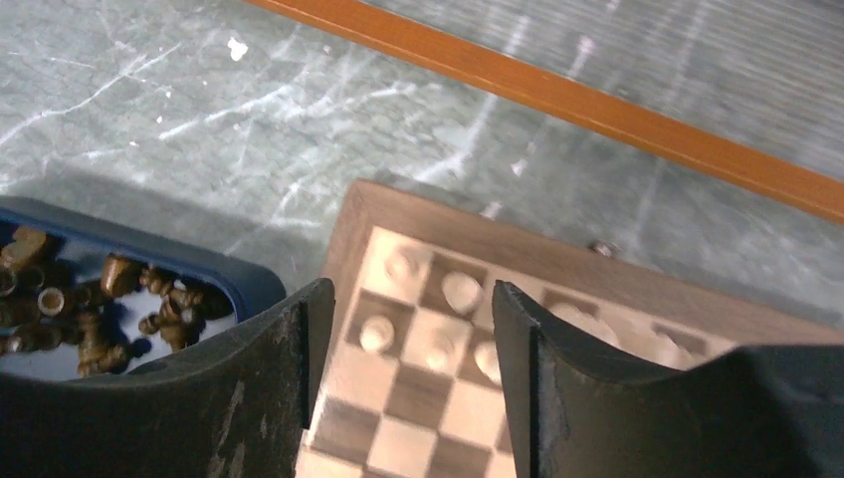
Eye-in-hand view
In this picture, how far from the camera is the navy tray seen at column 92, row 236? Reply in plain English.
Estimated at 8 inches.
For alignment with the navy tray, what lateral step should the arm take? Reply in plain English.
Probably 6 inches to the left.
